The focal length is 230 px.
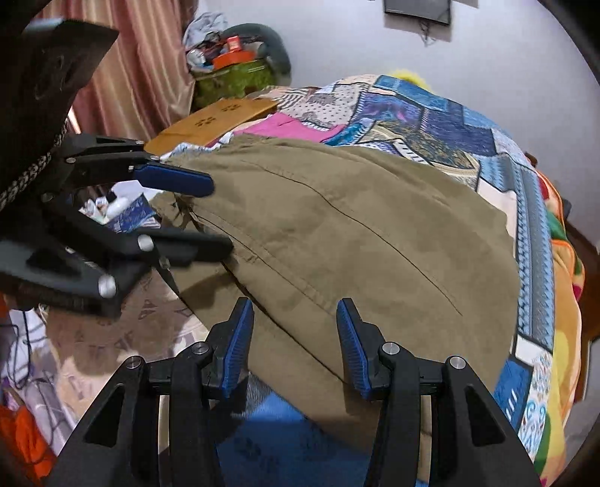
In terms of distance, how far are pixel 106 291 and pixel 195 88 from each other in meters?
1.901

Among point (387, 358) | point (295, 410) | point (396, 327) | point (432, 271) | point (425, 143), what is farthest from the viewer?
point (425, 143)

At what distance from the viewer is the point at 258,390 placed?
0.318 feet

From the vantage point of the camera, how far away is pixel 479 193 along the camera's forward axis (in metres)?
0.286

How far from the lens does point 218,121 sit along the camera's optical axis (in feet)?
2.202

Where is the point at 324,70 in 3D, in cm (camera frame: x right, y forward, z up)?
(22.1, 125.9, 125.0)

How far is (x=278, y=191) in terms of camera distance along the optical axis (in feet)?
0.512

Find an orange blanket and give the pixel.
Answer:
(566,337)

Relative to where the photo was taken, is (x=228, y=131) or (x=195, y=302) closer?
(x=195, y=302)

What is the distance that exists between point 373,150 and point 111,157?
0.257m

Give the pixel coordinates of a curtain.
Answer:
[123,67]

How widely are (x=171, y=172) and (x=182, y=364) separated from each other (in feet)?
0.388

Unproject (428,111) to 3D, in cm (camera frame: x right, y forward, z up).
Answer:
(40.2, 51.3, 41.1)

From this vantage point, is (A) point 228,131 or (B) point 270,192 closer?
(B) point 270,192

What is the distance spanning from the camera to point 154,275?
0.462ft

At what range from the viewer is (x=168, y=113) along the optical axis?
1300 mm

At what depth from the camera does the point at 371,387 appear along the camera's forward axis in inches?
2.38

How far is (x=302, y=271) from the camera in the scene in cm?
12.9

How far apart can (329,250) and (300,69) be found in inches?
70.17
